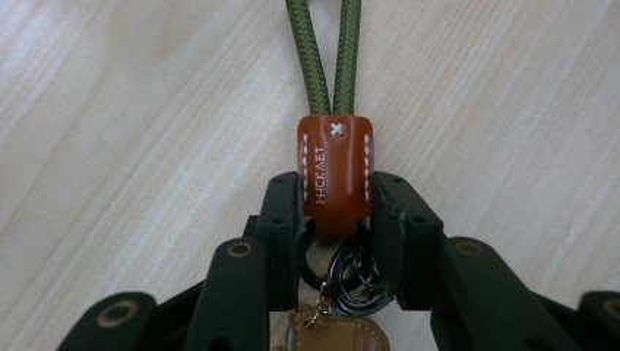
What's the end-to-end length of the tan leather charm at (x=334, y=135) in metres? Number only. 0.033
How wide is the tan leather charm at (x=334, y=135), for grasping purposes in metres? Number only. 0.019
